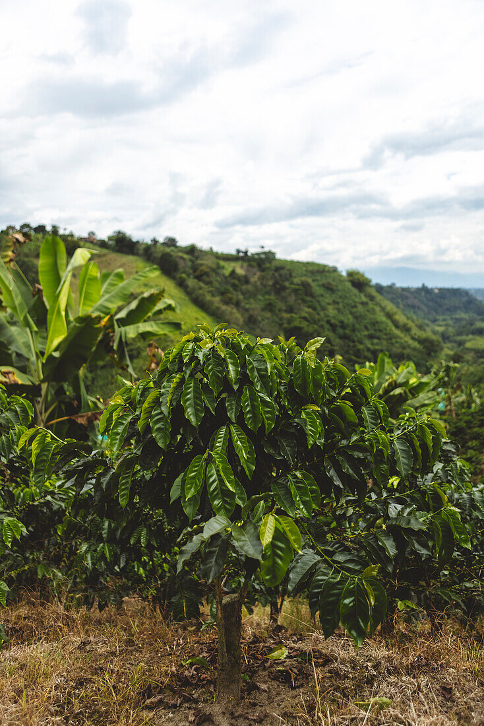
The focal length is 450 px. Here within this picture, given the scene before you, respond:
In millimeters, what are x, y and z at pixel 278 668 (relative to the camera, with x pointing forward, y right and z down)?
(2475, 201, 1672)

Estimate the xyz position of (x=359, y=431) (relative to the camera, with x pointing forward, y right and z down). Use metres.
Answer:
(2.17, 0.56, 0.33)

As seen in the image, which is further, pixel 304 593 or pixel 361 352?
pixel 361 352

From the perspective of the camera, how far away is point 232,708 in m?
2.16

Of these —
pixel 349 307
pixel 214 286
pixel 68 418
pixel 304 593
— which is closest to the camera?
pixel 304 593

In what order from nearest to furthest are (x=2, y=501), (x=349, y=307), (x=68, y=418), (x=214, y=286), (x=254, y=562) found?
(x=254, y=562) → (x=2, y=501) → (x=68, y=418) → (x=214, y=286) → (x=349, y=307)

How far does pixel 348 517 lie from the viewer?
266 cm

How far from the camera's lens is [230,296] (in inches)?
1535

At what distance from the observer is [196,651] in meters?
2.72

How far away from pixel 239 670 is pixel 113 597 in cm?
115

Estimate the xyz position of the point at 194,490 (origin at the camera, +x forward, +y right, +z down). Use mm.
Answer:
(1753, -183, 493)

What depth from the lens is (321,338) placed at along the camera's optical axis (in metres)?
2.31

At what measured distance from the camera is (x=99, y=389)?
893 inches

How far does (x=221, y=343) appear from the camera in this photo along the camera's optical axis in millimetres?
2043

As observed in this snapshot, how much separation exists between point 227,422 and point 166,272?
4018cm

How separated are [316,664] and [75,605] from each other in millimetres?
1614

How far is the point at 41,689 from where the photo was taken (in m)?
2.25

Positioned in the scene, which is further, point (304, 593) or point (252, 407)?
point (304, 593)

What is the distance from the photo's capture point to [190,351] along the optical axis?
77.9 inches

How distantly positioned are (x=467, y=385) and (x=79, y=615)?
19.9 m

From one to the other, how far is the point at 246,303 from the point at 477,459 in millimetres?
33940

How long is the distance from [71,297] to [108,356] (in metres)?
1.36

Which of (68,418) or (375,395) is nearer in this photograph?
(375,395)
